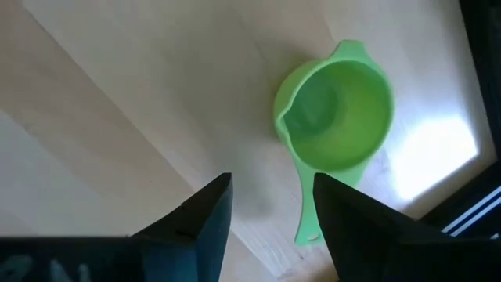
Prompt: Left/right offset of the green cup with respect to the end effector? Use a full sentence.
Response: For the fingers to line up with the green cup, the hand should shift 43 mm right.

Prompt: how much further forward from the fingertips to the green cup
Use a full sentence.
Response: The approach-axis offset between the TCP and the green cup is 66 mm.

